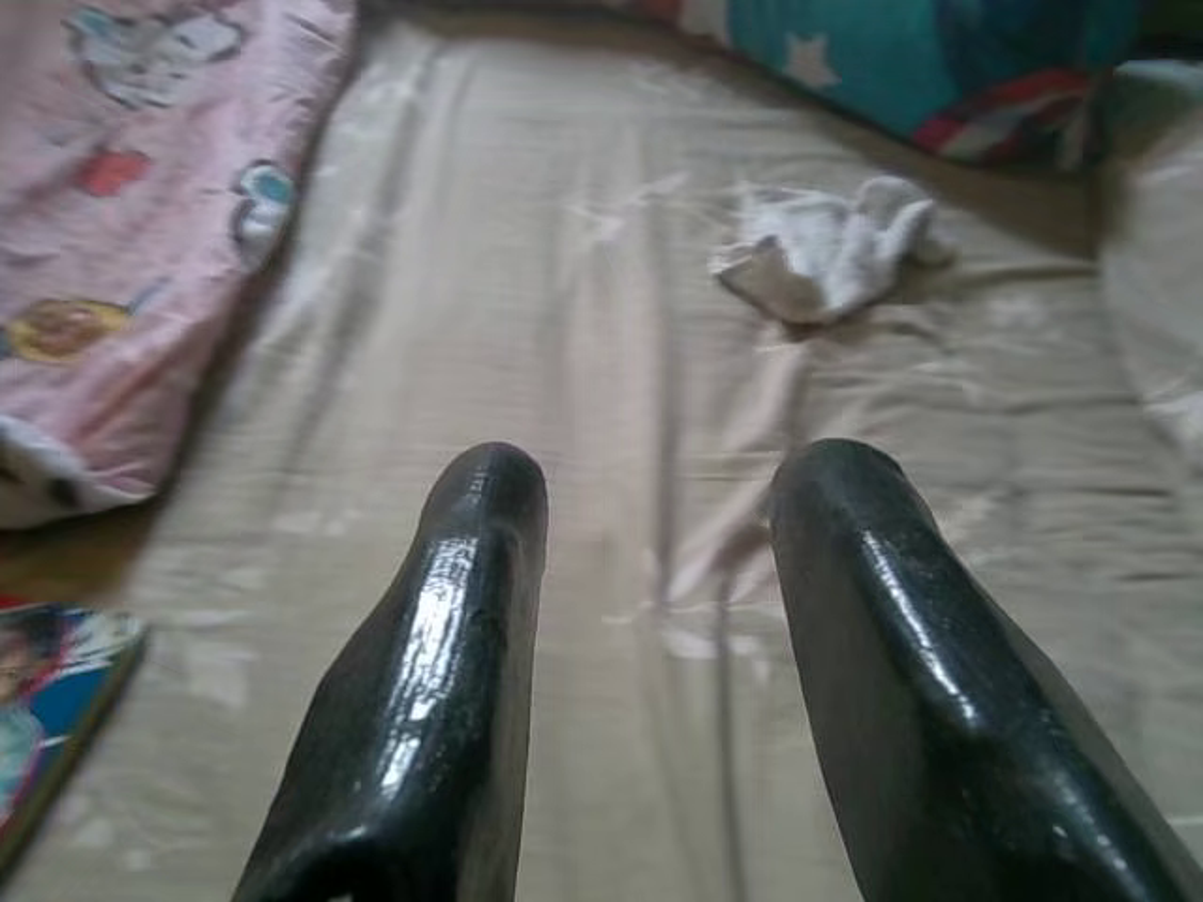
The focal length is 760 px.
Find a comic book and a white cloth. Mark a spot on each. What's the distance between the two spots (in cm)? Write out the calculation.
Comic book: at (68, 658), depth ≈ 37.6 cm
White cloth: at (816, 254), depth ≈ 59.2 cm
Gap in the image plane ≈ 50.3 cm
Depth gap = 59.2 − 37.6 = 21.6 cm
Distance = √(gap in the image plane² + depth gap²) = √(50.3² + 21.6²) = 54.7 cm
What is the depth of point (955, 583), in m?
0.069
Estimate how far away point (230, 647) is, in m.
0.394
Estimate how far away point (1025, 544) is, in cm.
44.8
